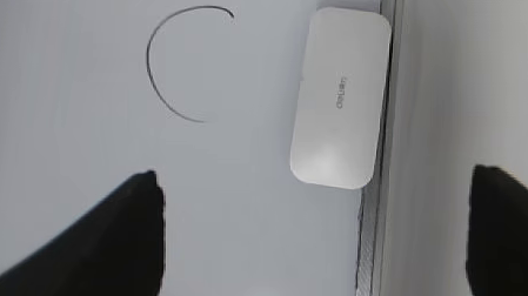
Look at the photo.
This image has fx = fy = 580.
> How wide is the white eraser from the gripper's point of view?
6.1 cm
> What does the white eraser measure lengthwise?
13.1 cm
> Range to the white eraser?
42.3 cm
